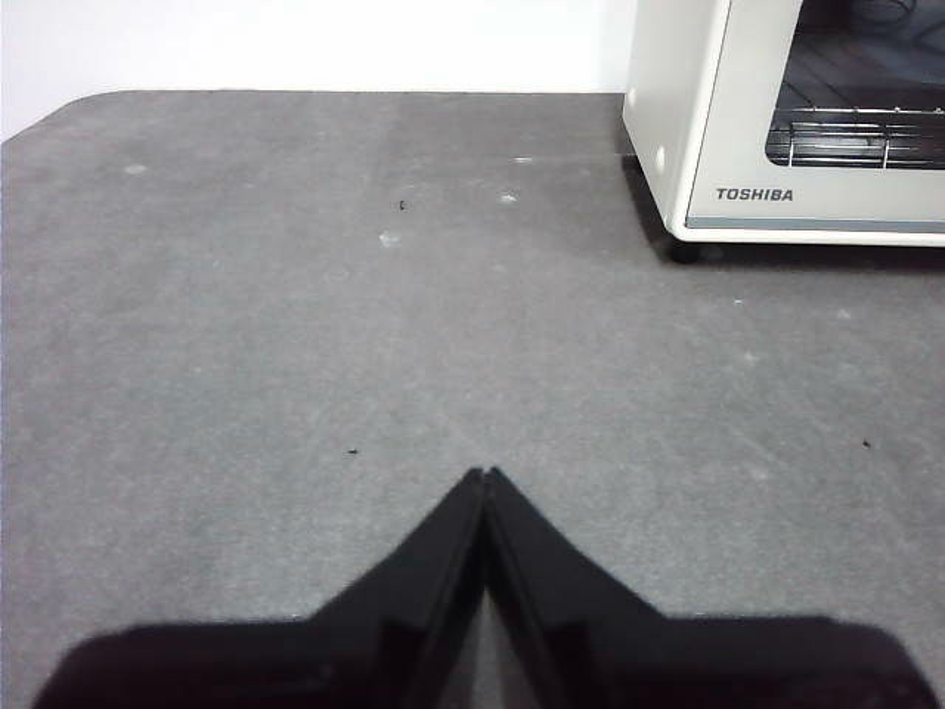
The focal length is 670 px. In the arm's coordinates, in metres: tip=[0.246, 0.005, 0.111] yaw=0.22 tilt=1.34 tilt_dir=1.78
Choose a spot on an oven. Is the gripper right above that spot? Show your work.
Oven: at (783, 133)
Going straight down, the gripper lands: below the image
Offset right in the image: about 0.153 m
Offset up in the image: about 0.264 m
Image right, in the arm's axes = (cos(yaw), sin(yaw)) = (cos(0.22), sin(0.22)) = (0.976, 0.218)
Image up, in the arm's axes = (-sin(yaw), cos(yaw)) = (-0.218, 0.976)
Move = offset right * image right + offset up * image up = 0.153 * (0.976, 0.218) + 0.264 * (-0.218, 0.976) = (0.092, 0.291) m
Target = tip + move = (0.246, 0.005) + (0.092, 0.291) = (0.338, 0.296) m
Length of the move = sqrt(0.092^2 + 0.291^2) = 0.305 m
Lined up (within 0.02 m)? 0.305 >= 0.02, so no
